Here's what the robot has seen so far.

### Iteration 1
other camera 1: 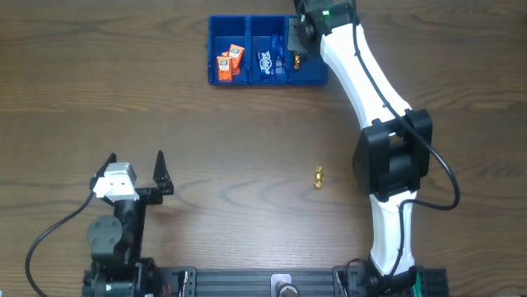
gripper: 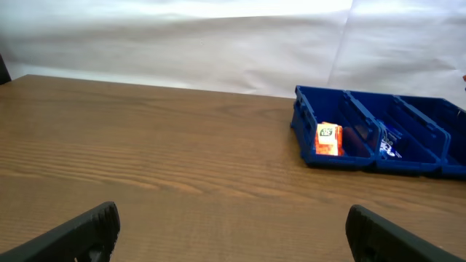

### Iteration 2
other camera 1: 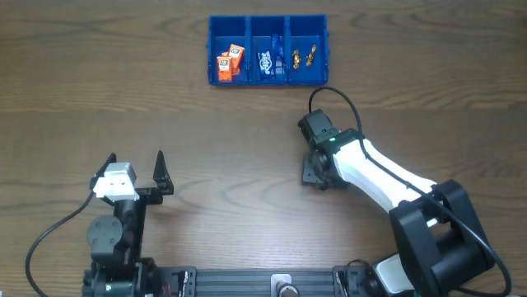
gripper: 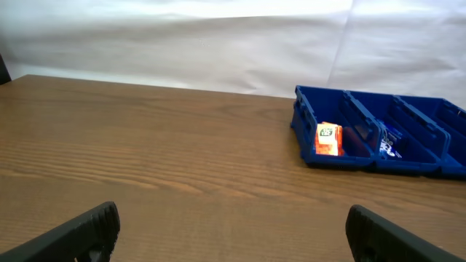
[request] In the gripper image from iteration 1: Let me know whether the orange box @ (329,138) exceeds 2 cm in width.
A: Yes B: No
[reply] A
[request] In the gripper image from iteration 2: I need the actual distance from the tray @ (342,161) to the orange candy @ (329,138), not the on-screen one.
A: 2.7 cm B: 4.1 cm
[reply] B
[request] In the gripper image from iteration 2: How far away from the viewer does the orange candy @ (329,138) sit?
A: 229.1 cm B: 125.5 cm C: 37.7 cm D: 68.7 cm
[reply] C
